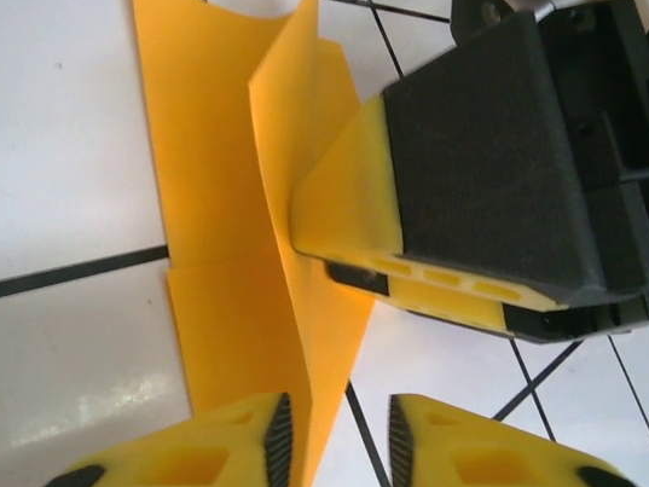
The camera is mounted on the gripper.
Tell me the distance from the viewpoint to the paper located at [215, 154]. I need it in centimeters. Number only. 15.3
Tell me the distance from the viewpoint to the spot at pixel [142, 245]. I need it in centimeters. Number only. 13.0
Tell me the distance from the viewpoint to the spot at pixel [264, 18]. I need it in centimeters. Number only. 18.7
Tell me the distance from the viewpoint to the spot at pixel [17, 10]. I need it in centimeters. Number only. 12.9
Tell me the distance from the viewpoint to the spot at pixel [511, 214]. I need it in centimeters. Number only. 8.7
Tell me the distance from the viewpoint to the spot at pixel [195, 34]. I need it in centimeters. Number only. 16.3
